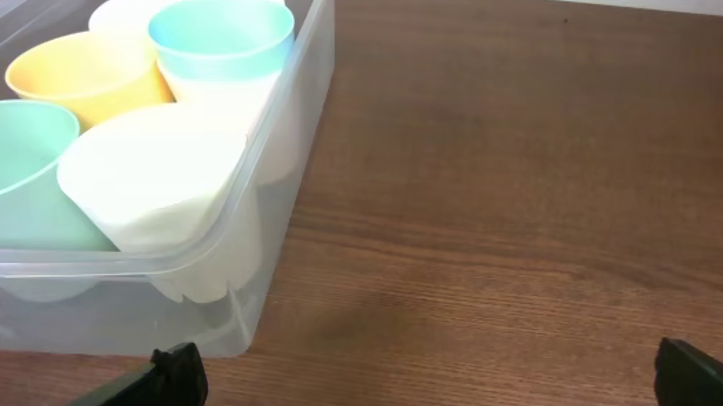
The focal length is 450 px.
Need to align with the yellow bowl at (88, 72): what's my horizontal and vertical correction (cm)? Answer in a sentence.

Along its own axes, the gripper should go toward the yellow bowl at (88, 72) by 20 centimeters left and 3 centimeters up.

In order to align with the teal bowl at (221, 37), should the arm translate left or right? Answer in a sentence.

Horizontally, the teal bowl at (221, 37) is offset from the gripper to the left.

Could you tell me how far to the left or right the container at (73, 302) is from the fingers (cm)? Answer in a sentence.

The lateral move that lines the hand up with the container at (73, 302) is 15 centimeters left.

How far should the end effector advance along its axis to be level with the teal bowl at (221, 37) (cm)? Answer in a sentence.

For the fingertips to be even with the teal bowl at (221, 37), the arm must advance 21 centimeters.

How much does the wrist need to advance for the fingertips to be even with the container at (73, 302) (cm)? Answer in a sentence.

To be level with the container at (73, 302), the gripper must still advance 8 centimeters.

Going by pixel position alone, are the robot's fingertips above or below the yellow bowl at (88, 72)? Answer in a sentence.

In the photo, the robot's fingertips are below the yellow bowl at (88, 72).

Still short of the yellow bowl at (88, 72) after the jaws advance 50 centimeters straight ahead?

no

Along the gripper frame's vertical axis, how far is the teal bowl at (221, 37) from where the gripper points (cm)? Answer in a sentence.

The gripper's vertical error to the teal bowl at (221, 37), expressed in its own frame, is 5 centimeters up.

